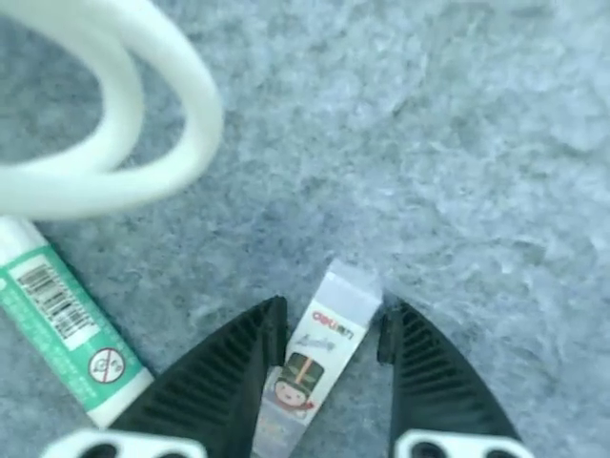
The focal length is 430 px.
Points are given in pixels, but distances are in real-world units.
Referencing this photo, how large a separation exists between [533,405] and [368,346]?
5.0cm

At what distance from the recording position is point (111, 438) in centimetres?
7.2

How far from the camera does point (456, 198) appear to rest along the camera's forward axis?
0.370 feet

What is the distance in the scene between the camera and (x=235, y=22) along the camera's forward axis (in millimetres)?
111

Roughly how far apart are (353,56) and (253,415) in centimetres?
9.0

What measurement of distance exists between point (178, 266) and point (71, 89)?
5.9cm

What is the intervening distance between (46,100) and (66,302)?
0.193ft

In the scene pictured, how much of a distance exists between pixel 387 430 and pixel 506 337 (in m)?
0.047

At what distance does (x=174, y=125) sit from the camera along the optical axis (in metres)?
0.120

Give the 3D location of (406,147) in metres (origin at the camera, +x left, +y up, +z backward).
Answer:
(-0.023, 0.021, -0.112)

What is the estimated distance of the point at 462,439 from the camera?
0.246 feet

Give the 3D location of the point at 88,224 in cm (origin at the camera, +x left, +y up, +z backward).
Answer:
(7.0, 0.2, -13.2)

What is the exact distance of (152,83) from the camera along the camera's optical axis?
0.118 metres

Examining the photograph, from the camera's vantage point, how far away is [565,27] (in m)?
0.099

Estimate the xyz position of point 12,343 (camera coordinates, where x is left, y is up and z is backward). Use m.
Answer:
(0.105, -0.040, -0.149)

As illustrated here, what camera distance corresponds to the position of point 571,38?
100mm

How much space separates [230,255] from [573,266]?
0.094 metres

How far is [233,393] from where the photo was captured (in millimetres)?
89
